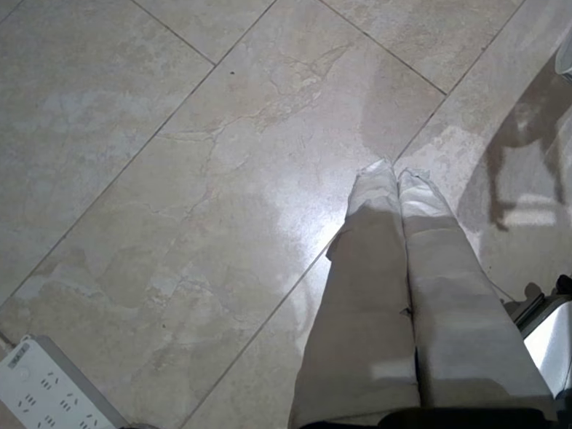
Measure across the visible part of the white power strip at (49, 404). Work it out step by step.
True size: about 11.4 cm
Endpoints: (25, 427), (82, 374)
Apparent size = sqrt((82 - 25)^2 + (427 - 374)^2) = 78 px
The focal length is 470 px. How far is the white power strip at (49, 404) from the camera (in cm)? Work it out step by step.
Depth = focal length * true size / apparent size = 470 * 11.4 / 78 = 68.7 cm
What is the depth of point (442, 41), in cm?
81.5
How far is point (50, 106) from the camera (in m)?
0.814
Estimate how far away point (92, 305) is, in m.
0.766
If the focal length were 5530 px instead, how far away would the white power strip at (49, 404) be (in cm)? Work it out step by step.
Depth = focal length * true size / apparent size = 5530 * 11.4 / 78 = 808.2 cm
